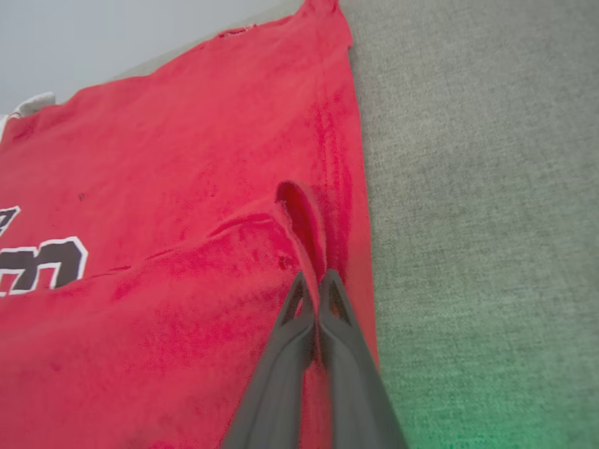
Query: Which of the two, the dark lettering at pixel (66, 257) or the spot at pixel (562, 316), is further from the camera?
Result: the dark lettering at pixel (66, 257)
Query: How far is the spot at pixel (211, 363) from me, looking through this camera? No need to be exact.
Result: 11 centimeters
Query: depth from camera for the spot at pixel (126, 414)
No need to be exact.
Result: 11 centimeters
